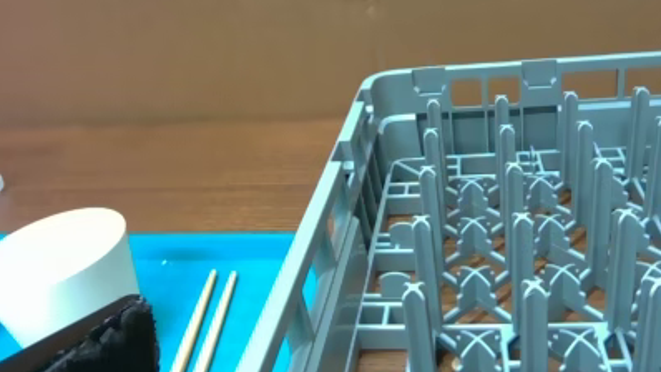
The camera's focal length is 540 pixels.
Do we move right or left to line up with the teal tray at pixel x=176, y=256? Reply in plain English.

My answer: left.

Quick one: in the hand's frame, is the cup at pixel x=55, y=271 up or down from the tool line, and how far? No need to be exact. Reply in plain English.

Go 12 cm down.

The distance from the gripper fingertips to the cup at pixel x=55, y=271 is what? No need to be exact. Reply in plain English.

Around 27 cm, I'd say.

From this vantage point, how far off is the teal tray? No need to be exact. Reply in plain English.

It's 43 cm away.

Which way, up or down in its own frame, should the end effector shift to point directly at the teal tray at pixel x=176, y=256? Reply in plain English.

Go down.

